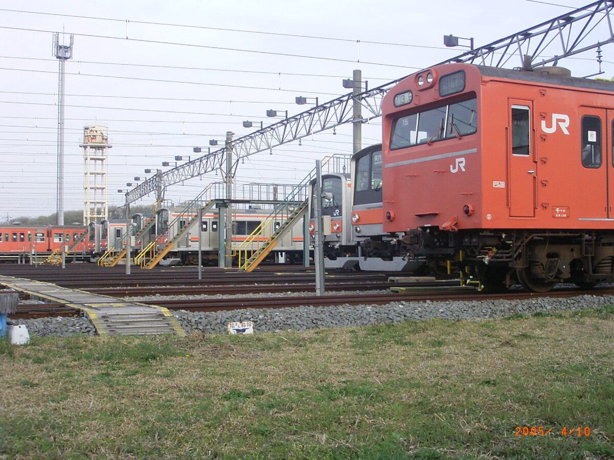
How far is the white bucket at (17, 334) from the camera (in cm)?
707.4
